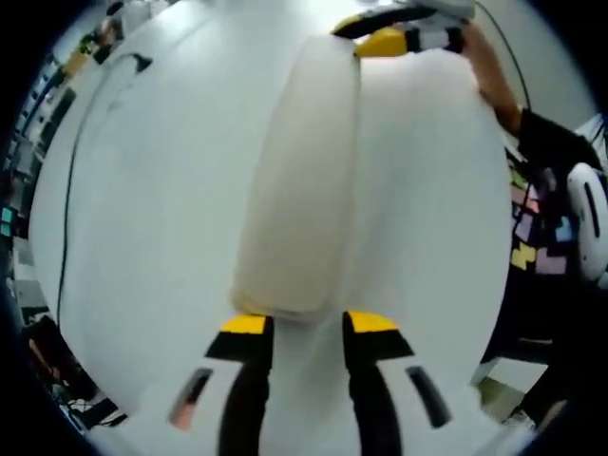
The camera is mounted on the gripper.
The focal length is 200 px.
The spot seen at (302, 180) is how far from the white tabletop seen at (152, 238)? Roughly is fine. Use a full sentence.
Answer:
In the real scene, the white tabletop seen at (152, 238) and the spot seen at (302, 180) are separated by 5 inches, point to point.
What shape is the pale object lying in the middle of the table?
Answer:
Long and roughly rectangular
Please compare the spot at (438, 266) and the spot seen at (302, 180) and say which is nearer to the camera. Use a full sentence.
Answer:
The spot at (438, 266) and the spot seen at (302, 180) differ in depth, and the closer of them is the spot seen at (302, 180).
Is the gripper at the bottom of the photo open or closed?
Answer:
The gripper is open, with a gap between its two fingers.
How far away does the spot at (161, 204) sit from the point where this was shot? Roughly is fine. Use a full sentence.
Answer:
The scene depth at the spot at (161, 204) is 5 inches.
Okay, the spot at (313, 205) versus the spot at (440, 181): which one's closer to the camera? Use a full sentence.
Answer:
Checking the spot at (313, 205) against the spot at (440, 181), the one with less depth is the spot at (313, 205).
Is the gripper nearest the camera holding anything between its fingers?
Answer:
No, there doesn't seem to be anything held between its fingers.
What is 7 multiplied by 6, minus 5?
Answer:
Thirty-seven
